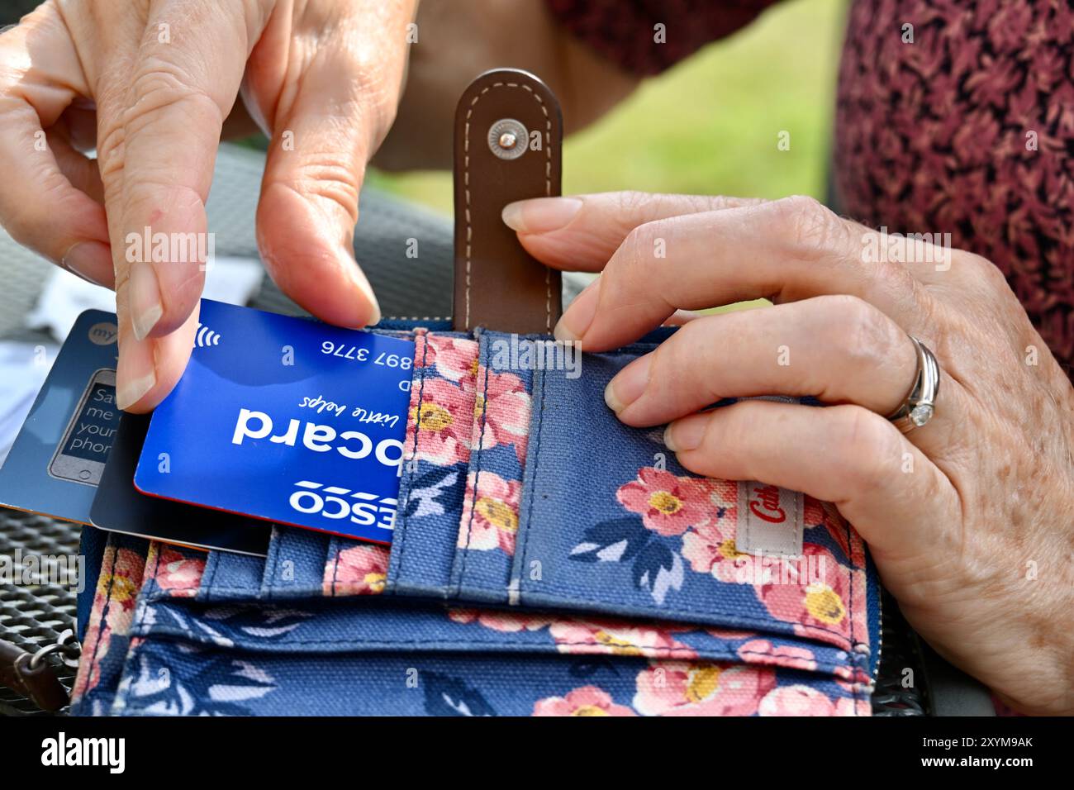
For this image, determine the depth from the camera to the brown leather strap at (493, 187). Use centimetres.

39.2cm

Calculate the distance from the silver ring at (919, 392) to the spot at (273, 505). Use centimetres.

16.4cm

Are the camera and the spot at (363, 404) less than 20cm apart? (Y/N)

N

